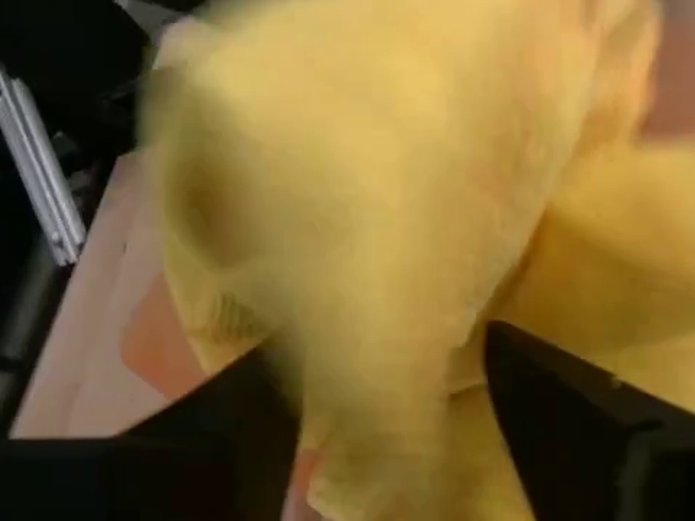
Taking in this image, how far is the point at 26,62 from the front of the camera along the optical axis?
34.9cm

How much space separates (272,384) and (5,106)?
389 mm

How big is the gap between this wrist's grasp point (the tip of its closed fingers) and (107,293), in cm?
28.1

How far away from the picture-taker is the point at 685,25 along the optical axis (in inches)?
8.69

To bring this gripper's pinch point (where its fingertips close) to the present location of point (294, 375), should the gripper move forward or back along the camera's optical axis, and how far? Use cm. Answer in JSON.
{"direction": "back", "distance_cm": 2.2}

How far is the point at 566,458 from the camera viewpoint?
0.072 metres

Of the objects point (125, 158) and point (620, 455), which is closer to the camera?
point (620, 455)

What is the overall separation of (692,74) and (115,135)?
1.318 feet

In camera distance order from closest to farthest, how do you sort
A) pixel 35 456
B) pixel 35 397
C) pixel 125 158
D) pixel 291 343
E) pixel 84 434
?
pixel 35 456, pixel 291 343, pixel 84 434, pixel 35 397, pixel 125 158

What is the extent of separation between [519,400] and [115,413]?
0.823 feet

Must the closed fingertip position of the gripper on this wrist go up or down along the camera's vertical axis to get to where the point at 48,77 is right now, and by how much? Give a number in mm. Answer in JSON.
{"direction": "up", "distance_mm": 158}

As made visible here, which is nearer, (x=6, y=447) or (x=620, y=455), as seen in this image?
(x=6, y=447)

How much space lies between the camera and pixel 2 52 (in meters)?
0.340

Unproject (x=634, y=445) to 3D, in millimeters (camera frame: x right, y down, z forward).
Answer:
(36, 23, 57)

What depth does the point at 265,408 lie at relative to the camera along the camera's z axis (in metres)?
0.073

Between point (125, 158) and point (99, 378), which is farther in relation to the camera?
point (125, 158)

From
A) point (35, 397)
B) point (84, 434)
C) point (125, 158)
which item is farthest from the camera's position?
point (125, 158)

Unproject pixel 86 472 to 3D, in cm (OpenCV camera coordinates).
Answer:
(-2.0, 1.6, 3.5)

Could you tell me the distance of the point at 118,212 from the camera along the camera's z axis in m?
0.371

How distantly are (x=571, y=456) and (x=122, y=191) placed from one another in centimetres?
39.0

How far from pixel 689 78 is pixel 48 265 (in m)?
0.437

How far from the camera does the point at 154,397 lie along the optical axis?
0.261 meters

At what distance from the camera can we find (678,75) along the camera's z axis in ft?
0.683

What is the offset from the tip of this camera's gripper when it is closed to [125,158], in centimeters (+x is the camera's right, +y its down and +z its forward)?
(-20.5, -10.7, 30.0)

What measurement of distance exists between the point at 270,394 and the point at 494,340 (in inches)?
1.99

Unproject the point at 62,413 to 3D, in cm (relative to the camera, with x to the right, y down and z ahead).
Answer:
(-17.4, 9.3, 28.7)

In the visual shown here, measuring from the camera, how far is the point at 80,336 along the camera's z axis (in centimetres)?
31.6
